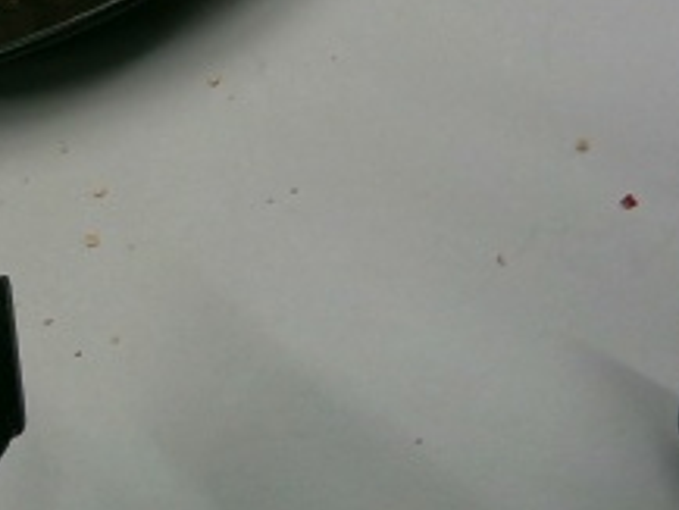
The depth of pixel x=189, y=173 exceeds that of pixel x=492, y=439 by 4 centimeters.
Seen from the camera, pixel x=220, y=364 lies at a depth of 12 centimeters.
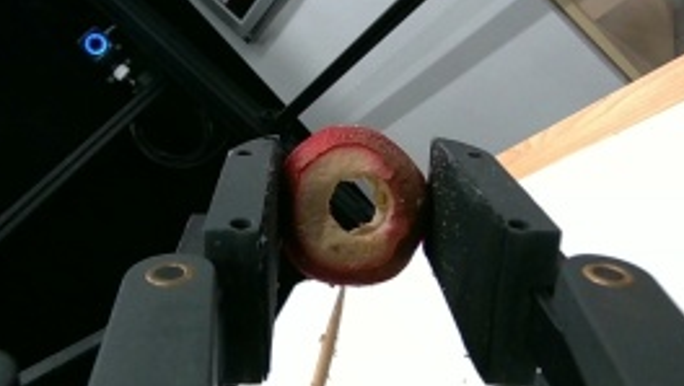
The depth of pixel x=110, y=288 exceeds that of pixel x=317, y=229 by 128 centimeters.
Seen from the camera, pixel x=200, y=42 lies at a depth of 168 centimeters.
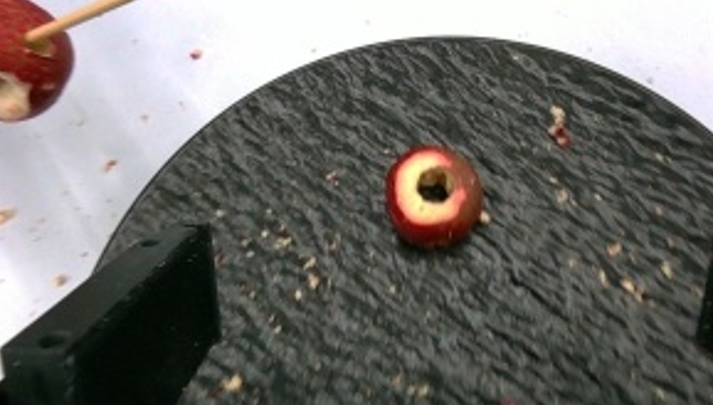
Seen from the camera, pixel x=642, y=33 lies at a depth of 19 centimeters.
